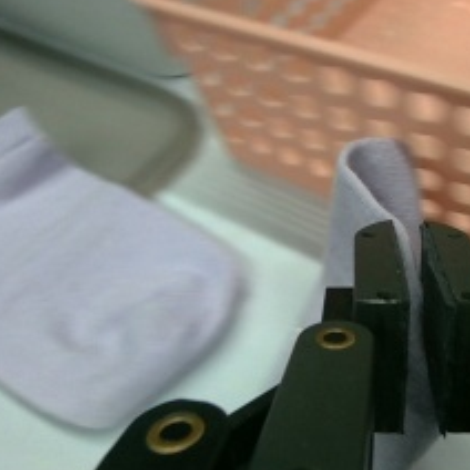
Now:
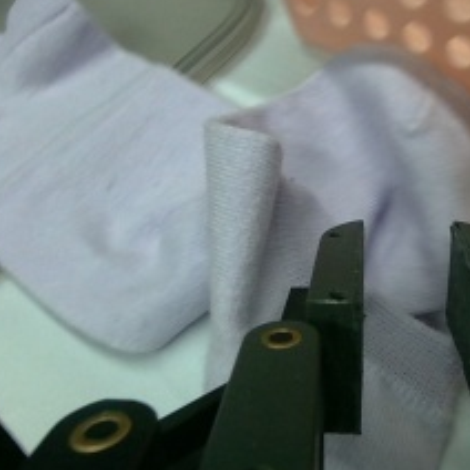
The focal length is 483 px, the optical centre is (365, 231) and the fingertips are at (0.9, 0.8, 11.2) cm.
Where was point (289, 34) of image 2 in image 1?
[222, 152]
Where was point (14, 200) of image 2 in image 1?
out of view
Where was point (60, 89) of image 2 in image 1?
[23, 204]
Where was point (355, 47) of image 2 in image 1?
[274, 169]
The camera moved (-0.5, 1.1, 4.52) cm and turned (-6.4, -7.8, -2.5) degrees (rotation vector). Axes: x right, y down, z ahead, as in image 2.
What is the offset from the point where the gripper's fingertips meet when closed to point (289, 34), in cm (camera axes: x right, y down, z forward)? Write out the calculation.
Same point in image 1: (222, 152)
Lens distortion: small
Without the rotation = (222, 152) rotated by (6.4, 7.8, 2.5) degrees = (293, 94)
Disparity in y = 94 - 34 = 60 px
Pixels from centre = 94 - 231 = -137 px
Depth = (focal length · move down - pixels from centre · move ahead) / disparity = (483 · 1.1 - (-137) · 4.52) / 60 = (531.3 - (-619.24)) / 60 = 1150.54 / 60 = 19.2 cm
Right of the camera = (x - centre x) · depth / focal length = (289 - 365) · 19.2 / 483 = -3.0 cm
Down from the camera = (y - centre y) · depth / focal length = (34 - 231) · 19.2 / 483 = -7.8 cm
Offset = (right, down, depth) - fingertips = (-3.0, -7.8, 19.2) - (0.9, 0.8, 11.2) = (-3.9, -8.6, 8.0) cm
Would closing now pinch that exact spot? no
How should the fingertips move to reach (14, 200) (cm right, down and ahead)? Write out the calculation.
Same point in image 1: out of view, so can't triangulate
Depth ≈ 15.2 cm
Right of the camera ≈ -11.2 cm
Down from the camera ≈ -1.0 cm
Offset = (right, down, depth) - fingertips = (-11.2, -1.0, 15.2) - (0.9, 0.8, 11.2) = (-12.1, -1.8, 4.0) cm
Would closing now pinch that exact spot? no
